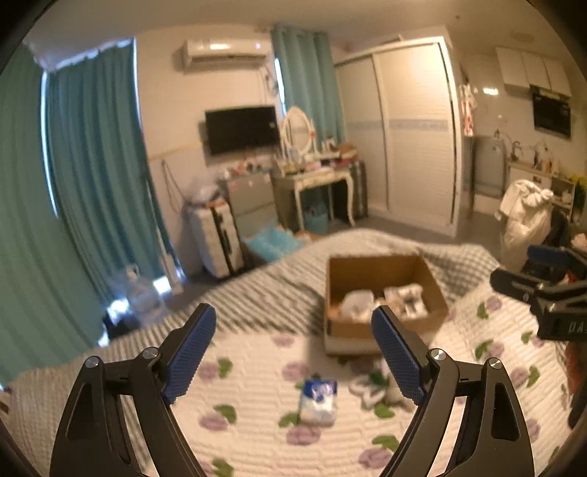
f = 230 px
The camera sees the point at (209, 428) at a depth of 0.25 metres.
The distance separating the point at (303, 269) and the point at (221, 203) is roughly 1.22 metres.
Along the camera's viewing axis, the point at (204, 269) is 2.06 metres out.
The distance between the camera and the point at (380, 430) comes out to 0.24 metres.
Between the point at (303, 269) and the point at (177, 294), the greater distance from the camera belongs to the point at (177, 294).
Of the point at (411, 195) and the point at (221, 203), the more distant from the viewpoint is the point at (411, 195).
